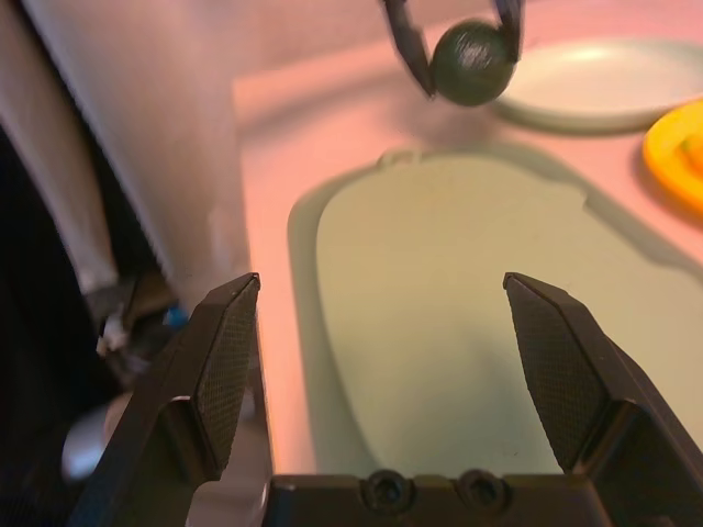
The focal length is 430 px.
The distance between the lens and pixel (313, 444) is 0.197m.
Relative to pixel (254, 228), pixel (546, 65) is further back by 0.101m.
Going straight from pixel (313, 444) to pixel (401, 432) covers 0.041m.
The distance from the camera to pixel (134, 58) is 0.795m.
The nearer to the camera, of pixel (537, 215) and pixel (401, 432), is pixel (401, 432).
